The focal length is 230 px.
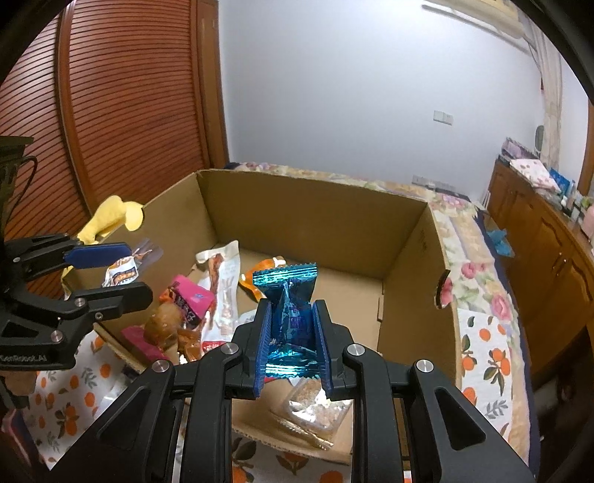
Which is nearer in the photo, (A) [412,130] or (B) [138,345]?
(B) [138,345]

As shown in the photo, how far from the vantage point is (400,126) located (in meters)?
1.507

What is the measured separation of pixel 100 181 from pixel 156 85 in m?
0.475

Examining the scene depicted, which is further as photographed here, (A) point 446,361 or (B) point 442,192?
(B) point 442,192

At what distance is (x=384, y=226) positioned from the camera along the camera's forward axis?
246mm

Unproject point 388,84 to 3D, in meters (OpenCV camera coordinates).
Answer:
(0.756, -1.252, 1.323)

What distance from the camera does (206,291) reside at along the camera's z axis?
0.833 ft

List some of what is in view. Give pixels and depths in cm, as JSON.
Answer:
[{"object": "shiny blue snack packet", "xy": [290, 308], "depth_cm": 11.4}]

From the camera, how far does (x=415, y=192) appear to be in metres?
1.103

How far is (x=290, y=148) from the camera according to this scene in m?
1.970

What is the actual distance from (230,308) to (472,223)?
1.183 meters

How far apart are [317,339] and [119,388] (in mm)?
243

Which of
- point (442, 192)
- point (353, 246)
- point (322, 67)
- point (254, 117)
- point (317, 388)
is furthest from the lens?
point (254, 117)

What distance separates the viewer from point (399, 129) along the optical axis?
1534 mm

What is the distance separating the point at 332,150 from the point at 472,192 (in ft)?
4.493

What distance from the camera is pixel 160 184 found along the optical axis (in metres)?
0.883

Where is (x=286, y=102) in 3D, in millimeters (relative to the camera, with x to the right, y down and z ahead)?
(-41, -1240, 1697)

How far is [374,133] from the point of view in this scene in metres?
1.630
